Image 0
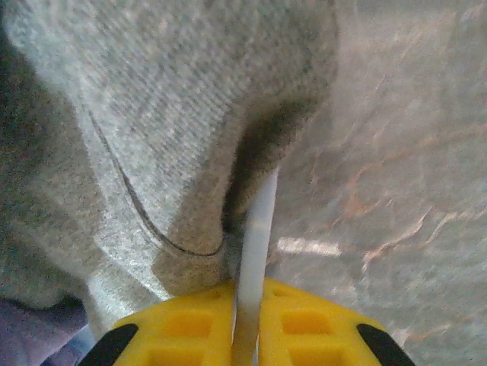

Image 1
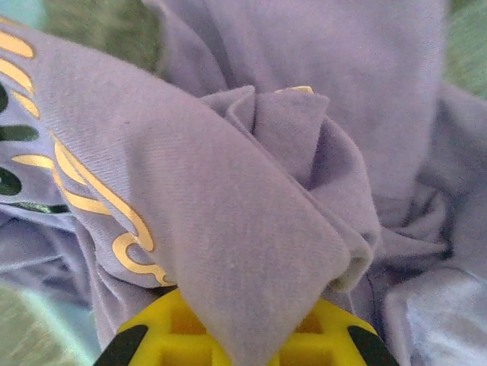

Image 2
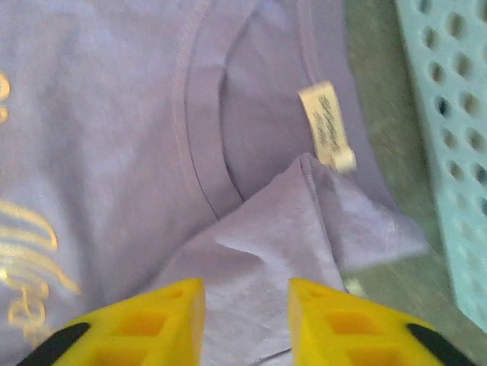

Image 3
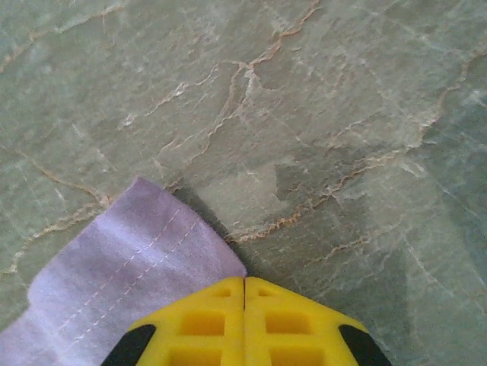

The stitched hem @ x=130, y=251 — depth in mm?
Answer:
98
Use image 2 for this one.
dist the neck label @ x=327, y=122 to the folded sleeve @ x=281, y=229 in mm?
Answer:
59
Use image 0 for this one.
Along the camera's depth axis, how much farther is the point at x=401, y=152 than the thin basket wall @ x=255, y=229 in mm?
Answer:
60
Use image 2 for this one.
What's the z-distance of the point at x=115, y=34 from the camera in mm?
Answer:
142
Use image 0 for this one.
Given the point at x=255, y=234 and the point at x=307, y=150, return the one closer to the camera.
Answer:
point at x=255, y=234
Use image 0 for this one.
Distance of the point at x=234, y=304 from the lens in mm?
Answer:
74
